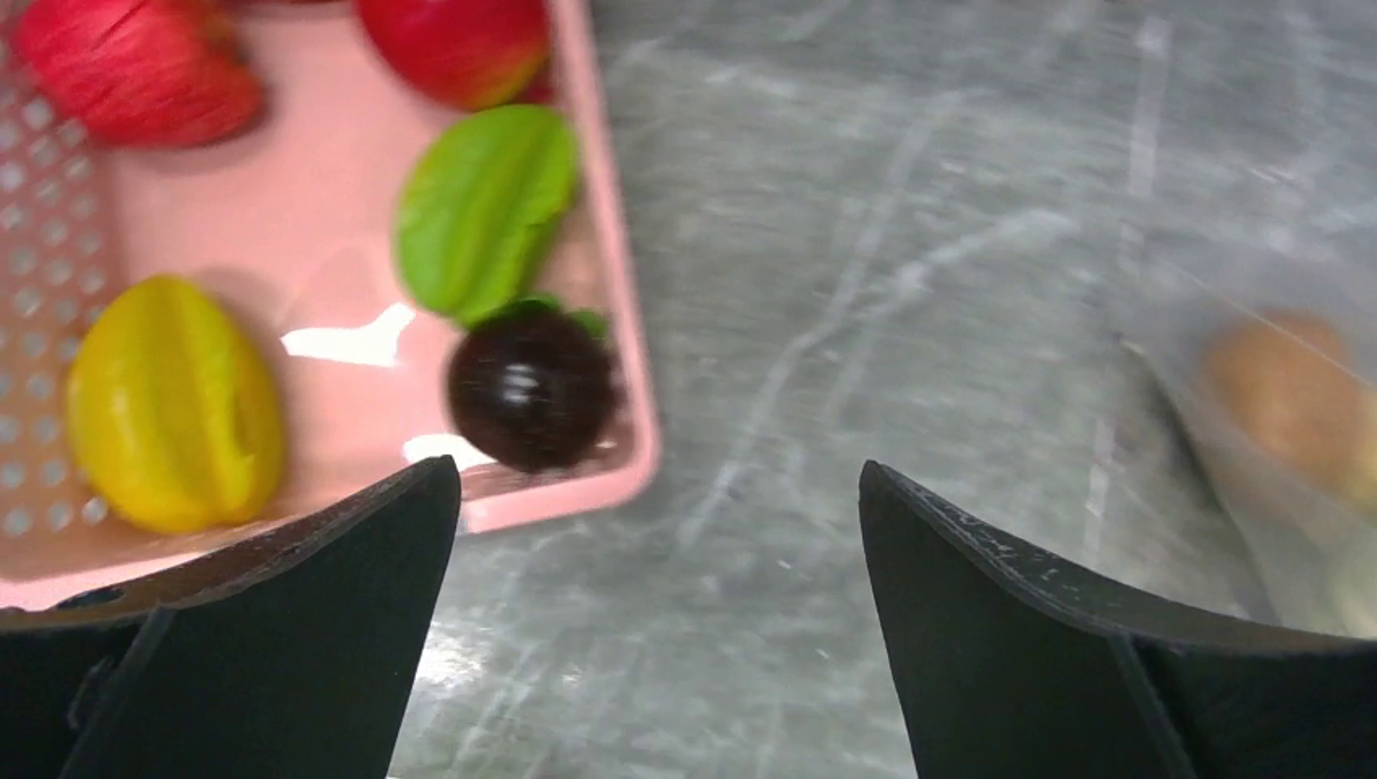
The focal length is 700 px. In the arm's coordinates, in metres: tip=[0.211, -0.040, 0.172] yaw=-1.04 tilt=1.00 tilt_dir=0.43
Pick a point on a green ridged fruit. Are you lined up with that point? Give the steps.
Green ridged fruit: at (494, 177)
Where the gripper would land if it went straight down: (630, 472)
Offset right in the picture ≈ -0.052 m
Offset up in the picture ≈ 0.111 m
Picture right, in the arm's axes = (cos(yaw), sin(yaw)) = (cos(-1.04), sin(-1.04)) = (0.506, -0.862)
Picture up, in the arm's axes = (-sin(yaw), cos(yaw)) = (0.862, 0.506)
Move = offset right × picture right + offset up × picture up = -0.052 × (0.506, -0.862) + 0.111 × (0.862, 0.506) = (0.069, 0.101) m
Target = tip + move = (0.211, -0.040) + (0.069, 0.101) = (0.280, 0.061) m
Length of the move = √(0.069² + 0.101²) = 0.122 m
Lined up (within 0.02 m)? 0.122 ≥ 0.02, so no
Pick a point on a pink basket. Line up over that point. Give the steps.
Pink basket: at (255, 211)
Where the gripper would land if it went straight down: (630, 472)
Offset right in the picture ≈ -0.158 m
Offset up in the picture ≈ 0.109 m
Picture right, in the arm's axes = (cos(yaw), sin(yaw)) = (cos(-1.04), sin(-1.04)) = (0.506, -0.862)
Picture up, in the arm's axes = (-sin(yaw), cos(yaw)) = (0.862, 0.506)
Move = offset right × picture right + offset up × picture up = -0.158 × (0.506, -0.862) + 0.109 × (0.862, 0.506) = (0.014, 0.191) m
Target = tip + move = (0.211, -0.040) + (0.014, 0.191) = (0.225, 0.151) m
Length of the move = √(0.014² + 0.191²) = 0.192 m
Lined up already (within 0.02 m)? 0.192 ≥ 0.02, so no
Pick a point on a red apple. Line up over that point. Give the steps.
Red apple: at (135, 64)
Where the gripper would land if it went straight down: (630, 472)
Offset right in the picture ≈ -0.177 m
Offset up in the picture ≈ 0.141 m
Picture right, in the arm's axes = (cos(yaw), sin(yaw)) = (cos(-1.04), sin(-1.04)) = (0.506, -0.862)
Picture up, in the arm's axes = (-sin(yaw), cos(yaw)) = (0.862, 0.506)
Move = offset right × picture right + offset up × picture up = -0.177 × (0.506, -0.862) + 0.141 × (0.862, 0.506) = (0.032, 0.224) m
Target = tip + move = (0.211, -0.040) + (0.032, 0.224) = (0.243, 0.184) m
Length of the move = √(0.032² + 0.224²) = 0.226 m
Lined up already (within 0.02 m)? 0.226 ≥ 0.02, so no
